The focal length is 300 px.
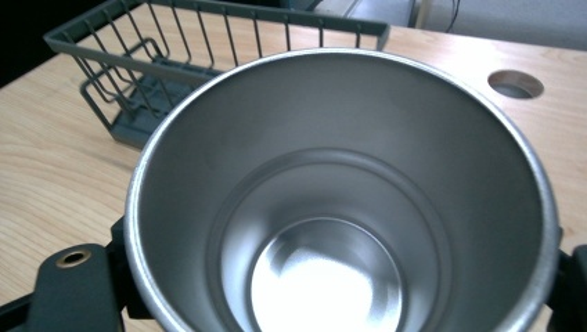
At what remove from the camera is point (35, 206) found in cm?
25.1

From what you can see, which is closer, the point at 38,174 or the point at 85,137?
the point at 38,174

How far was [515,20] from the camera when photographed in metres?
1.65

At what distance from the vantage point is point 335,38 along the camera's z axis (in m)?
0.39

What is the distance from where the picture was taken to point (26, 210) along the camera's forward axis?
0.817 ft

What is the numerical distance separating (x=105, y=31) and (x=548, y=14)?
7.174 feet

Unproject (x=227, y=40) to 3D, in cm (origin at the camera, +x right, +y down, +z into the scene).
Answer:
(-8.8, -16.9, 40.6)

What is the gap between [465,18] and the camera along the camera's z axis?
1694 millimetres

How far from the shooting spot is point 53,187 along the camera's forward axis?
26.3 cm

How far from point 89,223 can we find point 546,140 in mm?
383

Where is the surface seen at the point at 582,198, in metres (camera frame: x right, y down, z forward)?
(0.210, 0.024, 0.218)

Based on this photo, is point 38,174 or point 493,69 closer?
point 38,174

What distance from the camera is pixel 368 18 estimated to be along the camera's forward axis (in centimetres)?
178.2

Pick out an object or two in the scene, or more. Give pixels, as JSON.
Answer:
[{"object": "cup", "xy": [346, 180]}, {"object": "dark grey rectangular wire basket", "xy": [172, 68]}]

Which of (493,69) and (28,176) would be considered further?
(493,69)

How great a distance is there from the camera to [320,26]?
209mm

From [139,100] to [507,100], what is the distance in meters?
0.35

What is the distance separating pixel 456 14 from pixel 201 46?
1.80 m
